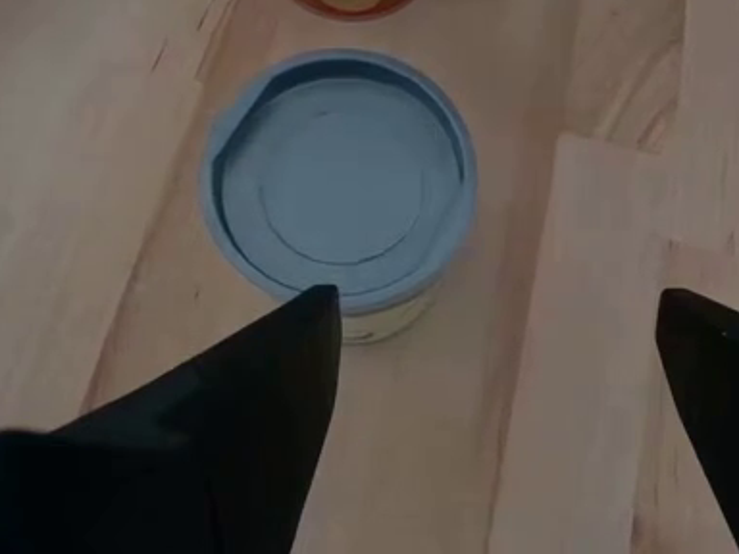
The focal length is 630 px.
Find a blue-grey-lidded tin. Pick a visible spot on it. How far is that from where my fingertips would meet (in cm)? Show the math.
Where the fingertips would meet: at (512, 322), depth ≈ 11.0 cm
Blue-grey-lidded tin: at (339, 191), depth ≈ 15.5 cm
Forward = object depth − fingertip depth = 15.5 − 11.0 = 4.5 cm
Right of the fingertips ≈ -3.9 cm
Down from the fingertips ≈ -2.5 cm
Distance = √(forward² + right² + down²) = √(4.5² + (-3.9)² + (-2.5)²) = 6.5 cm
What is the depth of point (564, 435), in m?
0.214
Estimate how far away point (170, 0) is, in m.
0.252
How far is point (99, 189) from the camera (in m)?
0.225
